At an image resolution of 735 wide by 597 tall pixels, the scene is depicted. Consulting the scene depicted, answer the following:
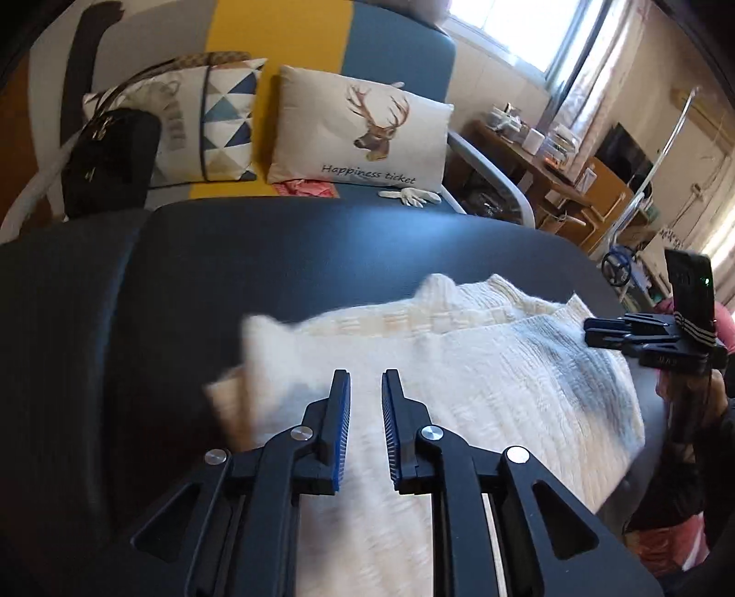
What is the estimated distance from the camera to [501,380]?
0.682ft

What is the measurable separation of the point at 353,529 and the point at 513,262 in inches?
15.28

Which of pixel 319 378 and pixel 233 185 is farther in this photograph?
pixel 233 185

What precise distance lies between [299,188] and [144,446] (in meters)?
0.64

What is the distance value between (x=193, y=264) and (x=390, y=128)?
2.067 ft

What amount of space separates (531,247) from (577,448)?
0.36 m

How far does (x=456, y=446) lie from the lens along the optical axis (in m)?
0.07

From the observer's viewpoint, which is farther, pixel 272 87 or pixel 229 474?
pixel 272 87

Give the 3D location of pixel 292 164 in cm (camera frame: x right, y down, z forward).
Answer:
(-17.3, -35.4, 61.6)

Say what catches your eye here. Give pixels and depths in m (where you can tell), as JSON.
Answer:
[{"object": "black bag", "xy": [109, 155]}, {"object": "triangle-patterned cushion", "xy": [215, 123], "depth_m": 0.468}, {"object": "cream knitted sweater", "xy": [482, 367], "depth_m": 0.214}, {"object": "deer cushion", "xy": [364, 129], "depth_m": 0.601}, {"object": "dark round table", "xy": [320, 249], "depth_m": 0.270}, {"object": "cluttered wooden side table", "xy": [548, 172], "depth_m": 0.924}]

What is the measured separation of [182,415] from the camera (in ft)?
0.49

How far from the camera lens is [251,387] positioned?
5.87 inches

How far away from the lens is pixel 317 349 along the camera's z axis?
7.58 inches

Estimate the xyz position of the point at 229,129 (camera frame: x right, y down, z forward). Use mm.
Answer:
(-304, -408, 498)

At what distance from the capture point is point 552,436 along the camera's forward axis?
0.18 m

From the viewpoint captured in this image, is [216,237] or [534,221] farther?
[534,221]

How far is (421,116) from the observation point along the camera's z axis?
0.65 metres

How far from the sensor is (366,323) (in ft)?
0.72
